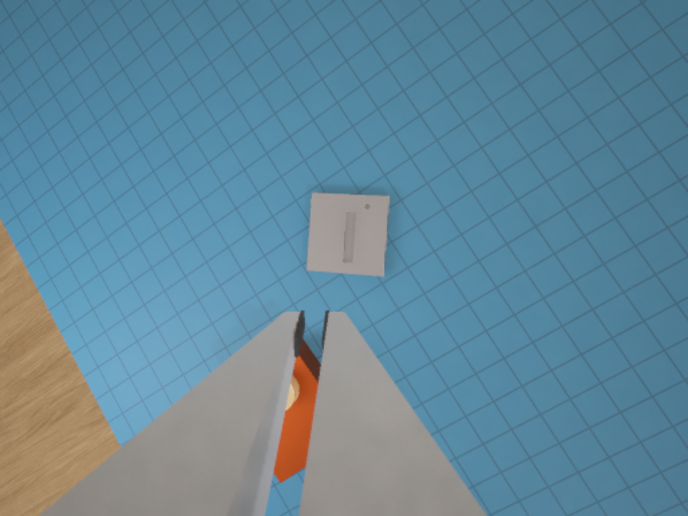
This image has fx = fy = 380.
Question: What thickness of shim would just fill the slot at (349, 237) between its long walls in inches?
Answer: 0.4 in

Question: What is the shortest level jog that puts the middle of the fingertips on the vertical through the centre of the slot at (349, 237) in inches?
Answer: 2.0 in

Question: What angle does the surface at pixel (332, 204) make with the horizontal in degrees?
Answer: 0 degrees

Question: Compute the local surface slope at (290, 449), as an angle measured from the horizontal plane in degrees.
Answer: 0 degrees

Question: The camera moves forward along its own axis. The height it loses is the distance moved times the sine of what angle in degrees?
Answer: 80 degrees

